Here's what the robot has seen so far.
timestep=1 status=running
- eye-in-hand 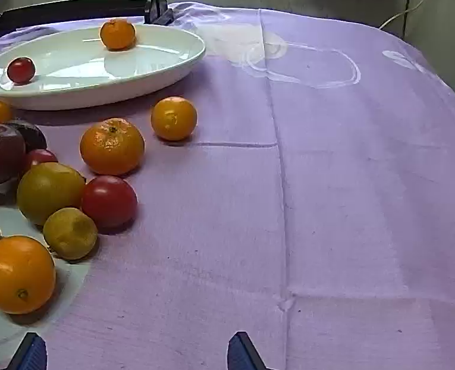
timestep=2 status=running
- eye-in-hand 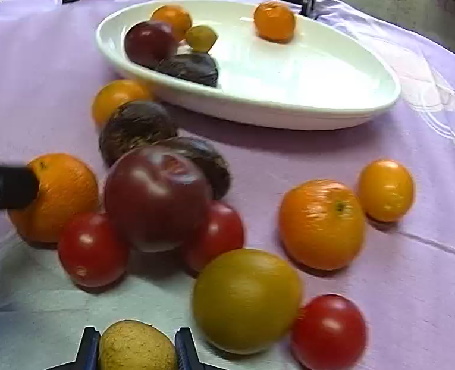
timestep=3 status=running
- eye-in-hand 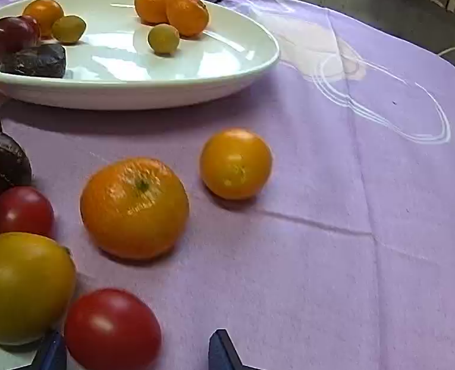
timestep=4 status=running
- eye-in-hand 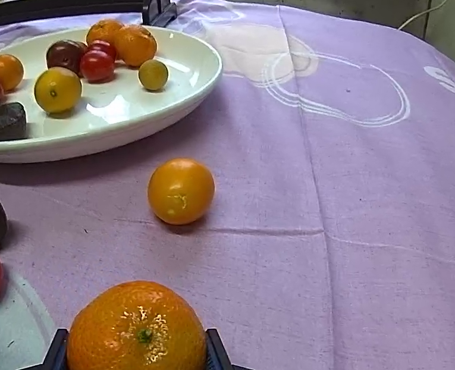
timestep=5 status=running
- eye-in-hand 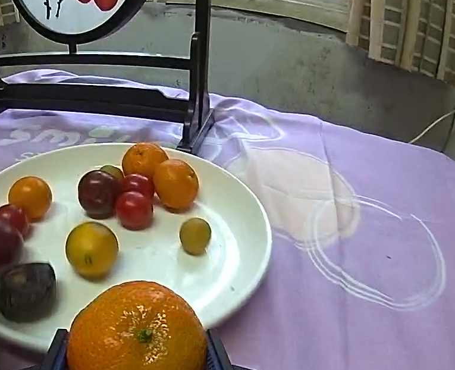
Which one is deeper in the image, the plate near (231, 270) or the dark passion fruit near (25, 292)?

the plate

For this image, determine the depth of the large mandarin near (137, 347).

about 9.0 cm

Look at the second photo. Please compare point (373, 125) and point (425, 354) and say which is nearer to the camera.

point (425, 354)

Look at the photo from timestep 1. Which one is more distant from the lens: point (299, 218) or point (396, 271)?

point (299, 218)

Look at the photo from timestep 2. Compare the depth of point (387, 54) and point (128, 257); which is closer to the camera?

point (128, 257)

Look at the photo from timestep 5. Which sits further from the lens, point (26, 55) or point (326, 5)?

point (326, 5)

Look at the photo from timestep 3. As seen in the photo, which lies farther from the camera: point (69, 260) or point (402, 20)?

point (402, 20)

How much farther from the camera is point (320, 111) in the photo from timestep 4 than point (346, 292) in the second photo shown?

13.9 cm

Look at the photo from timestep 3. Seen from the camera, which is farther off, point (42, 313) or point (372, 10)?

point (372, 10)

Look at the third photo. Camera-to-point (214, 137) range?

about 17.8 cm

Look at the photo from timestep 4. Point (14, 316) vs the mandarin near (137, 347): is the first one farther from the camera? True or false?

true

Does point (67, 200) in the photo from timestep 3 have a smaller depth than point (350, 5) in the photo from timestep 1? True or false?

true

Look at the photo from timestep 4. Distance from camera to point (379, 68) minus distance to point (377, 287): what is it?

about 21.0 cm

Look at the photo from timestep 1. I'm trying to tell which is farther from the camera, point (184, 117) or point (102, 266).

point (184, 117)

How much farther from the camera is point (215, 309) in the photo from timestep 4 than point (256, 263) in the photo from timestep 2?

3.4 cm

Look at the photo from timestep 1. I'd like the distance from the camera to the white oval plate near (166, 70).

about 30.8 cm

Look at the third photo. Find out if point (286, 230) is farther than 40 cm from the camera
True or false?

false

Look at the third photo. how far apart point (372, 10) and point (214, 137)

about 100.6 cm

